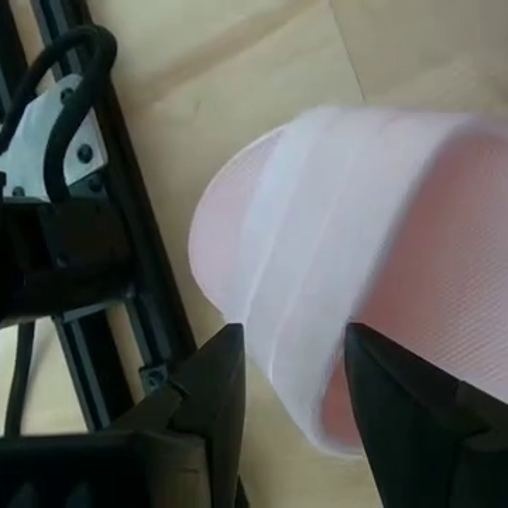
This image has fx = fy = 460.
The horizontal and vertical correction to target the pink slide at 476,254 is 59 mm to the right and 8 mm up.
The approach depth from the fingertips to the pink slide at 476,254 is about 37 mm.
